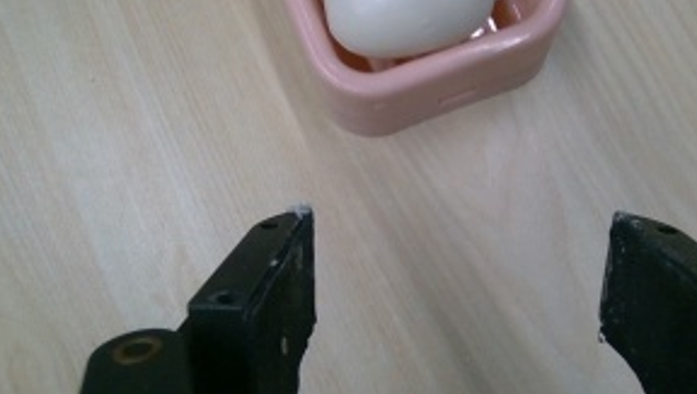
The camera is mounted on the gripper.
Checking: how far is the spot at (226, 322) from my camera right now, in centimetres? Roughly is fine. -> 7 centimetres.
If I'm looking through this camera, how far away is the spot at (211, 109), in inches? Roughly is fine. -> 8 inches.
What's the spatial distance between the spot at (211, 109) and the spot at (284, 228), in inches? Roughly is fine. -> 5 inches.
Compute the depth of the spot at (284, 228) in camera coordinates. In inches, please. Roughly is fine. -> 4 inches.
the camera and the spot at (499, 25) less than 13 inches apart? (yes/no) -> Yes.
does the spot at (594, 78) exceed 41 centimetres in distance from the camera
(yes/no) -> No.
